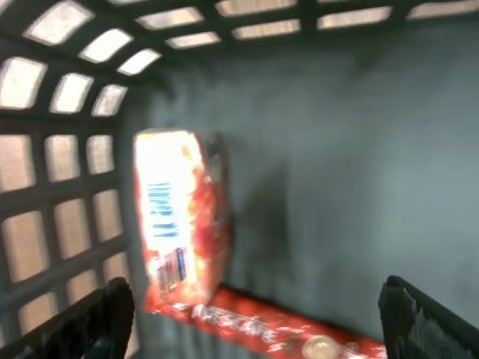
Give me the in-plane correction for aiming the gripper at the red packet located at (251, 323).
(A) left 0.003 meters, down 0.078 meters
(B) left 0.003 meters, up 0.078 meters
(A)
Please report the distance between the lens and the red packet located at (251, 323).
(A) 0.179 meters
(B) 0.099 meters
(A)
